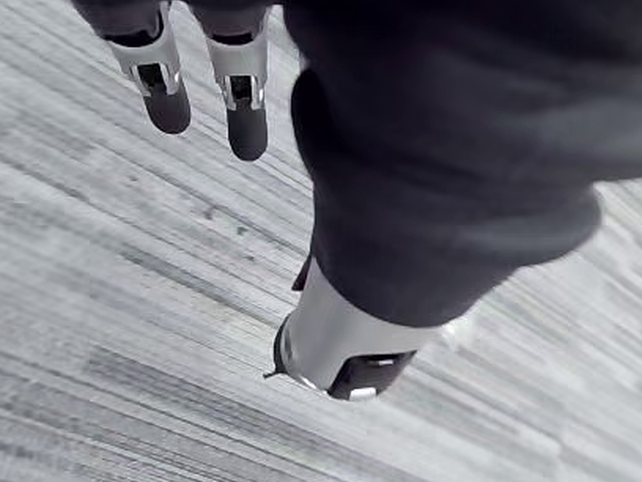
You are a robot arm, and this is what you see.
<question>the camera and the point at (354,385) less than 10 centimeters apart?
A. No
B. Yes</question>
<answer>A.</answer>
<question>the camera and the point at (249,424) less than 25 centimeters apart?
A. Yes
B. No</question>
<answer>B.</answer>
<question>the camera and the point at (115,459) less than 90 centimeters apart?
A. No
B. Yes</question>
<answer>B.</answer>
